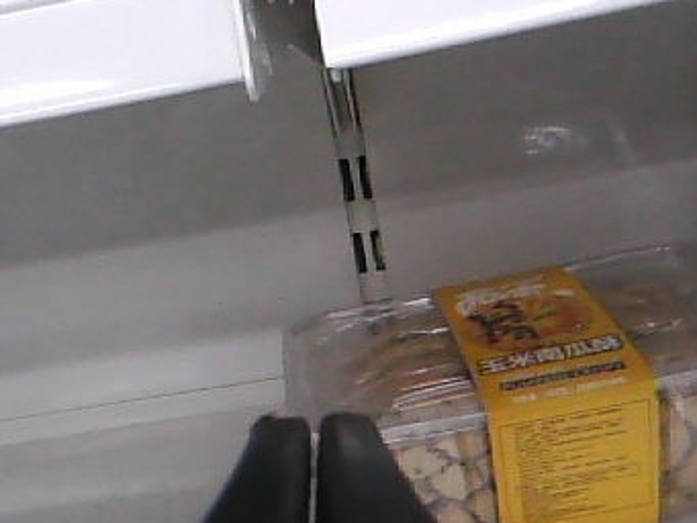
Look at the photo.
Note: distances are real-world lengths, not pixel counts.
**Please determine how far apart the spot at pixel (469, 301) and the spot at pixel (152, 72) are. Round it. Write numbers in words.**
Thirty-three centimetres

**What is the depth value of the spot at pixel (601, 452)? Round it. Write numbers in words.**
Forty-six centimetres

**Give me the depth of the spot at pixel (401, 450). Round it. Write numbers in words.**
Forty-six centimetres

